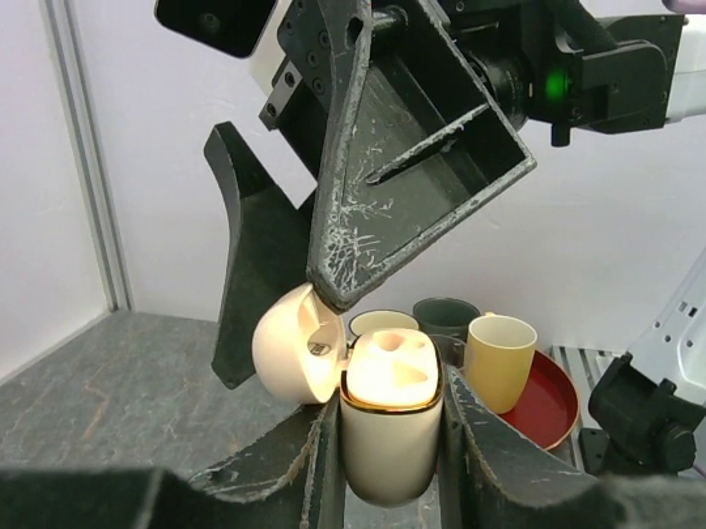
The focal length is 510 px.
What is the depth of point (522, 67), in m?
0.261
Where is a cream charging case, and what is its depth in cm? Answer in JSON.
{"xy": [386, 379], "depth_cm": 10.9}
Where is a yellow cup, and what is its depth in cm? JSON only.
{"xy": [502, 340], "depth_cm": 62.2}
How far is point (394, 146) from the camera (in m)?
0.150
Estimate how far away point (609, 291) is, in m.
0.747
